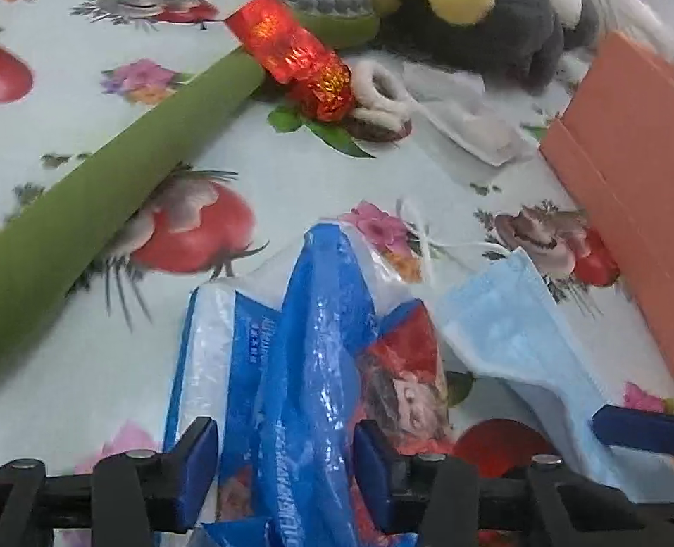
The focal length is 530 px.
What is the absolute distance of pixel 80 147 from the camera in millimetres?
253

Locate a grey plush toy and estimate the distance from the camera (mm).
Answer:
(498, 28), 402 mm

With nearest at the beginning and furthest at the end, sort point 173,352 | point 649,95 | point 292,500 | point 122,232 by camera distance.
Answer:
1. point 292,500
2. point 173,352
3. point 122,232
4. point 649,95

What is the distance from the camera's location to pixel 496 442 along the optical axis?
20.7 cm

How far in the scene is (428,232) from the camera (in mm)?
287

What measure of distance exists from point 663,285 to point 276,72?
278mm

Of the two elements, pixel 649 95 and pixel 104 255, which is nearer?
pixel 104 255

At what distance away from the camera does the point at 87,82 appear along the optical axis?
29.3cm

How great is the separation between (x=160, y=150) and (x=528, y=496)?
0.702 feet

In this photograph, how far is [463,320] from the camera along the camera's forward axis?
0.751 ft

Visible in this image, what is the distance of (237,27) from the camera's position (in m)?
0.30

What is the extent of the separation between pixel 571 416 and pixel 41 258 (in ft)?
0.74

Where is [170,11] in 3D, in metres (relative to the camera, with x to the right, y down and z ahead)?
(-0.133, -0.223, 0.389)

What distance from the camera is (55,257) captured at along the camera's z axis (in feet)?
0.58

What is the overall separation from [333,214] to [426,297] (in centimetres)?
6.5

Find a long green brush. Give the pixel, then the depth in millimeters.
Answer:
[91,205], 197 millimeters

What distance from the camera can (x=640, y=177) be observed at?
31.2cm

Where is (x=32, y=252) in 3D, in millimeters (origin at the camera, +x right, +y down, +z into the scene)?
(-111, -9, 171)

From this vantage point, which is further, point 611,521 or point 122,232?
point 122,232

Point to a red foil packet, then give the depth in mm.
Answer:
(288, 50), 322 mm
